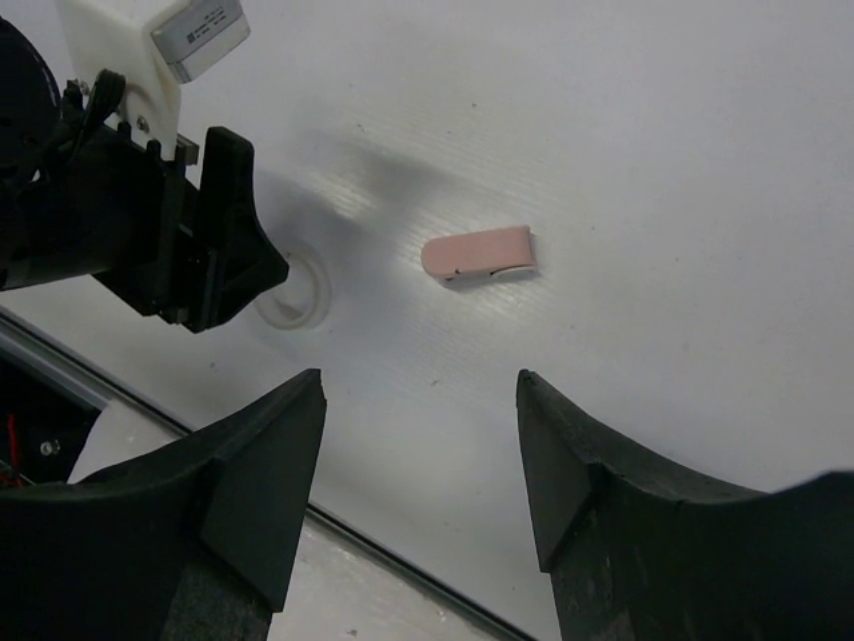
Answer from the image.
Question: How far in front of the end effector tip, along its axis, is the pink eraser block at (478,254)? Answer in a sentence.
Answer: Along the tool axis, the pink eraser block at (478,254) sits beyond the tool tip by 13.7 centimeters.

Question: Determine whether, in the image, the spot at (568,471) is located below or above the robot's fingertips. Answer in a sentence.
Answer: In the image, the spot at (568,471) is below the robot's fingertips.

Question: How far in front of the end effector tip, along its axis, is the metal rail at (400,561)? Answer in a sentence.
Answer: Along the tool axis, the metal rail at (400,561) sits beyond the tool tip by 1.3 centimeters.

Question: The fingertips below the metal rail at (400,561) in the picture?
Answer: No.

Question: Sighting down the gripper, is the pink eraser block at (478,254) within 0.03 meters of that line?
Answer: No

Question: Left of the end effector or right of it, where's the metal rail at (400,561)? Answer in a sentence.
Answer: The metal rail at (400,561) is positioned to the gripper's left.

